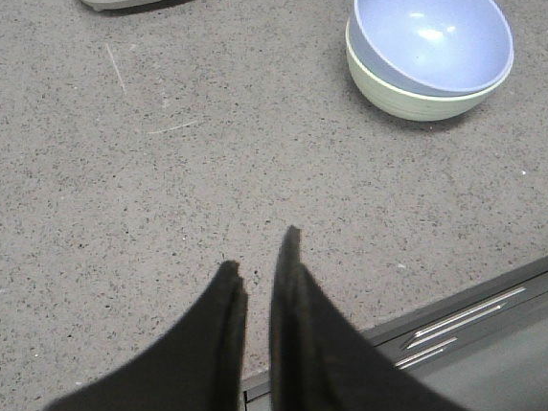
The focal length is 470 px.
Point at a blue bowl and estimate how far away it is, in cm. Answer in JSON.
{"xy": [435, 37], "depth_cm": 43.5}
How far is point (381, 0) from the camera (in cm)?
40.5
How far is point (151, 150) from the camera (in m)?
0.387
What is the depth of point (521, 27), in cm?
47.6
